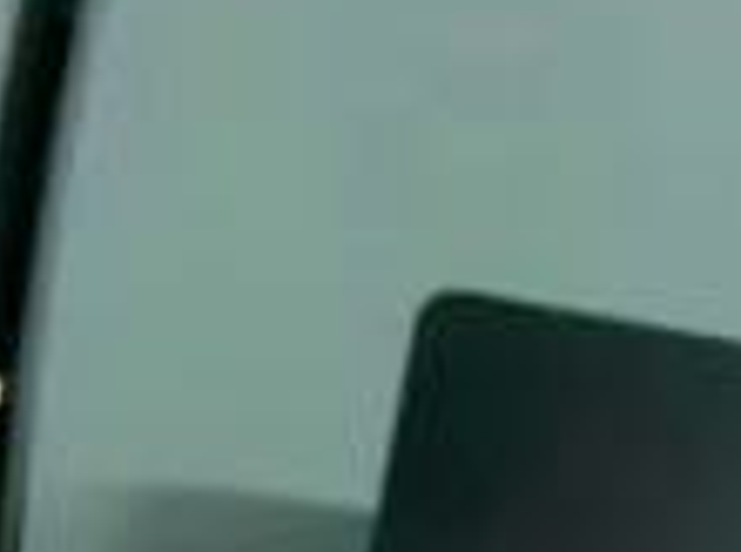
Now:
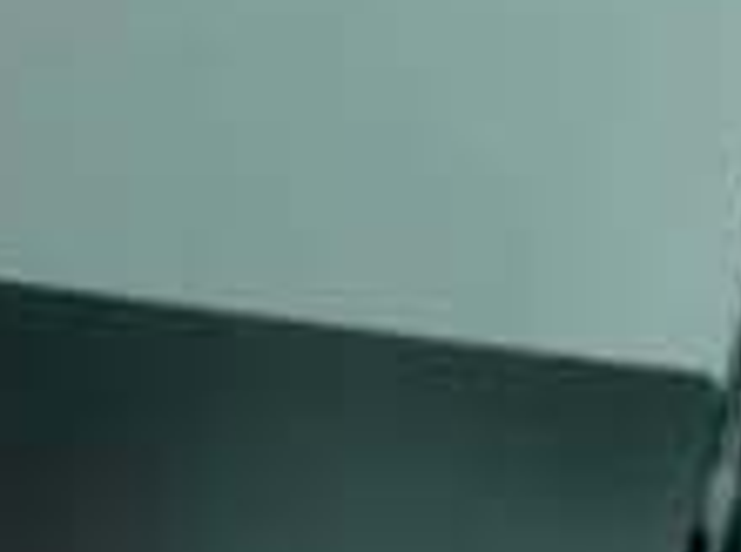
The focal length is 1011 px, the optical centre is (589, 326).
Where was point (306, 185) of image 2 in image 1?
out of view
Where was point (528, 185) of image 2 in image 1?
out of view
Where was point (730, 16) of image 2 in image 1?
out of view
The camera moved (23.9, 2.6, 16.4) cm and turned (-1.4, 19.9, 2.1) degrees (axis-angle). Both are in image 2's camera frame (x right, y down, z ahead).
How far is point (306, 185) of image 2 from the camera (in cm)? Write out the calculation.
In image 1: out of view, so can't triangulate
Depth ≈ 76.4 cm
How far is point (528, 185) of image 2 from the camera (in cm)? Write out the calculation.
In image 1: out of view, so can't triangulate
Depth ≈ 90.6 cm
